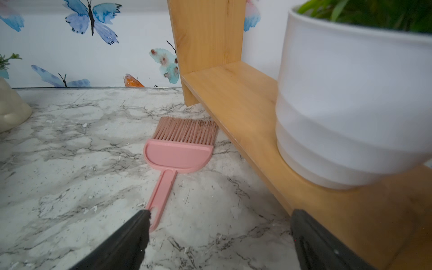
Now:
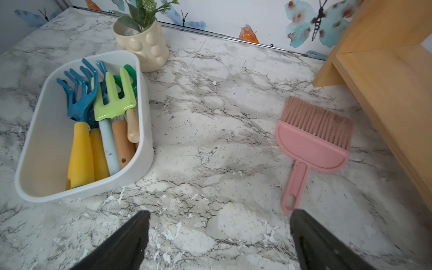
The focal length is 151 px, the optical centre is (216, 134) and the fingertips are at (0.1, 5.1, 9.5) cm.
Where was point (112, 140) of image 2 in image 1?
out of view
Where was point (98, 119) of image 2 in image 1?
out of view
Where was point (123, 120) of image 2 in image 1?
out of view
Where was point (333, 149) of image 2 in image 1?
[198, 148]
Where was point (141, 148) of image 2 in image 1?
out of view
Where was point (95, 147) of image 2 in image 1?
out of view
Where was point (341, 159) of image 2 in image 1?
[206, 154]
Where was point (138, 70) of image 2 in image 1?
out of view
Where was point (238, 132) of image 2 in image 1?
[102, 164]
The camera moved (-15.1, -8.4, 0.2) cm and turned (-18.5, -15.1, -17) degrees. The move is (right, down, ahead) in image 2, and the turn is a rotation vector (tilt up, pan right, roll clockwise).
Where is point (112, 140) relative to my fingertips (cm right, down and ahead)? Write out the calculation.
Same point in image 1: out of view, so can't triangulate
Depth by eye ≈ 24.0 cm
Right of the camera = (x − centre x) × depth / focal length = (112 − 216) × 24.0 / 151 = -16.5 cm
Down from the camera = (y − centre y) × depth / focal length = (140 − 134) × 24.0 / 151 = 1.0 cm
From the fingertips = (right, down, depth) − fingertips = (-16.5, 1.0, 24.0) − (0.1, 5.1, 9.5) = (-16.6, -4.1, 14.5) cm
Is that point where the fingertips would close? no
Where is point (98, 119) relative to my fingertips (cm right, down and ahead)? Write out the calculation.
Same point in image 1: out of view, so can't triangulate
Depth by eye ≈ 24.3 cm
Right of the camera ≈ -19.0 cm
Down from the camera ≈ -2.2 cm
From the fingertips = (right, down, depth) − fingertips = (-19.0, -2.2, 24.3) − (0.1, 5.1, 9.5) = (-19.1, -7.3, 14.8) cm
Is that point where the fingertips would close? no
